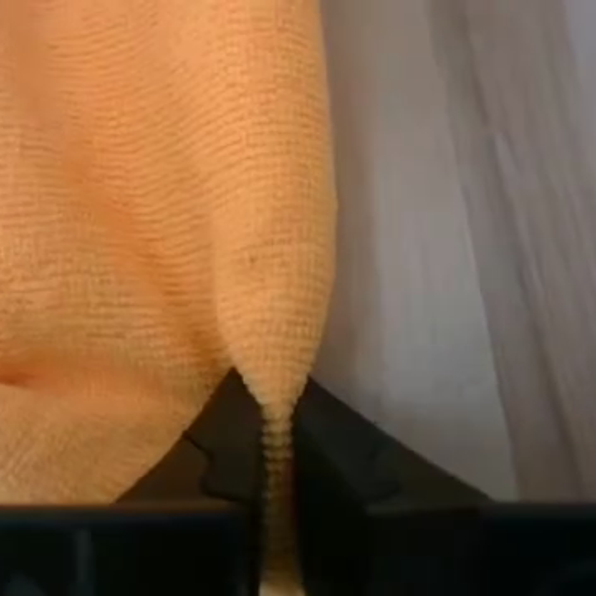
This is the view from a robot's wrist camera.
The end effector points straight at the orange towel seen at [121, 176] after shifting 0.03 metres to the left and 0.04 metres up.
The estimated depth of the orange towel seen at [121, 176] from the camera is 0.13 metres.
